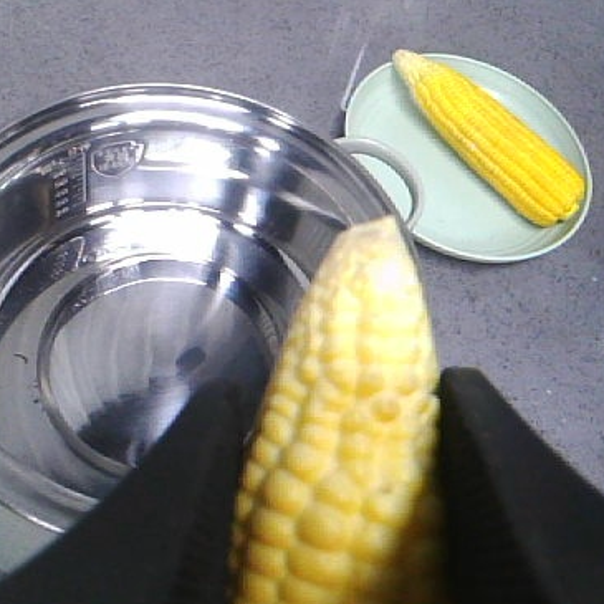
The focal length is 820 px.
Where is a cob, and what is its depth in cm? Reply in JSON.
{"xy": [493, 141], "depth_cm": 60.4}
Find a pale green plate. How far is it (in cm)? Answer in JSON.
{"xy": [467, 224], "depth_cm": 60.5}
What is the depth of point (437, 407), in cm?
10.5
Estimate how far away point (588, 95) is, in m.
0.731
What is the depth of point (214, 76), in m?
0.630
